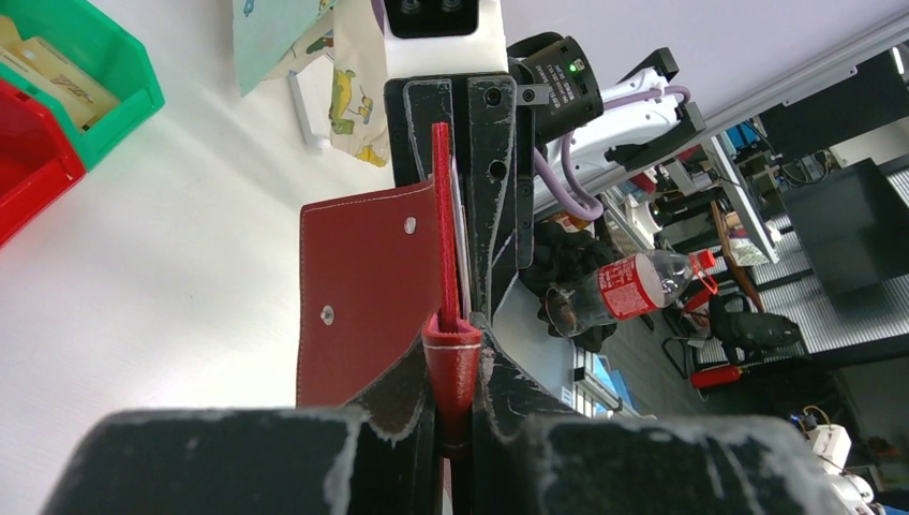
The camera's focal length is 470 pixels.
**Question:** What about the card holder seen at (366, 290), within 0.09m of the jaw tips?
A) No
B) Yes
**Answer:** B)

